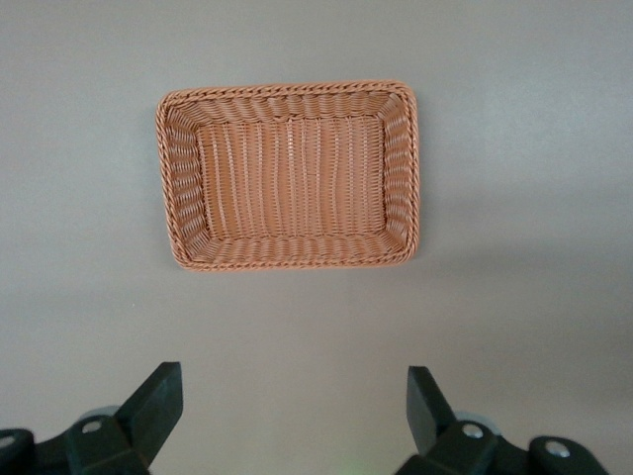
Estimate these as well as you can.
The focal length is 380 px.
Question: Looking at the brown wicker basket, how wide is it?
Answer: Around 9.6 inches.

Question: What's the biggest dimension of the brown wicker basket?
Answer: Around 13.5 inches.

Question: what depth is the brown wicker basket at
Answer: Around 22.5 inches.

